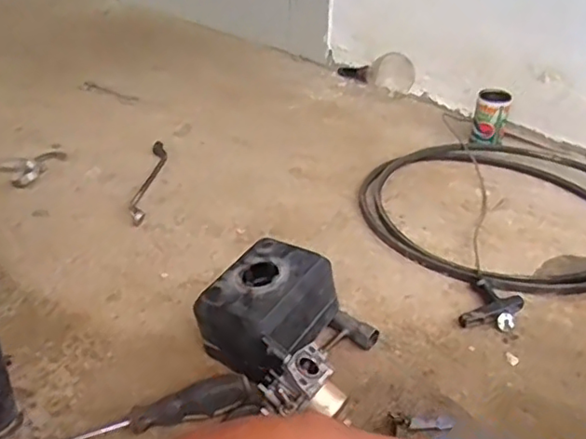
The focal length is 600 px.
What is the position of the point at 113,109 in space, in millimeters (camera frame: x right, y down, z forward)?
(-336, -206, 1113)

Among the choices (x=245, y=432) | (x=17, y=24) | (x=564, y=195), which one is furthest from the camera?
(x=17, y=24)

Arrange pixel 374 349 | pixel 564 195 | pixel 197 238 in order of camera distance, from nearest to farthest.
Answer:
pixel 374 349
pixel 197 238
pixel 564 195

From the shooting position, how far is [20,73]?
1273 millimetres

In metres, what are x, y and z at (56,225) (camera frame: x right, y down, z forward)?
(-0.319, 0.008, 0.803)

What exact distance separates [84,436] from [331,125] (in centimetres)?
70.3

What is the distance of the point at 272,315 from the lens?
1.805 feet

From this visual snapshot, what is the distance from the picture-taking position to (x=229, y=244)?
77.2 cm

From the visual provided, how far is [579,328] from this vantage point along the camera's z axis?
0.661 m

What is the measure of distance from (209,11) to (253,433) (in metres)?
1.383

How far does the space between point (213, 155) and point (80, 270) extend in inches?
12.60

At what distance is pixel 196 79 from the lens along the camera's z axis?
1.237m

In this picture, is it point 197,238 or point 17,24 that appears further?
point 17,24

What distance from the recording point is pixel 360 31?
1207mm

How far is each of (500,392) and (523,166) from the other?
1.544 ft

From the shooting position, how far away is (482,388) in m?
0.578

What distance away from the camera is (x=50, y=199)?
0.852 metres

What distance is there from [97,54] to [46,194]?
22.46 inches

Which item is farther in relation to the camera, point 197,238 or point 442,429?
point 197,238

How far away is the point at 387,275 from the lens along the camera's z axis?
0.713m

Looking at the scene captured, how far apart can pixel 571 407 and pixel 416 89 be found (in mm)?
729

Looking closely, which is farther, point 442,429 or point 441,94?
point 441,94

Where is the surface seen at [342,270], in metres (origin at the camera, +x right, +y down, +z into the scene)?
(0.060, 0.062, 0.727)
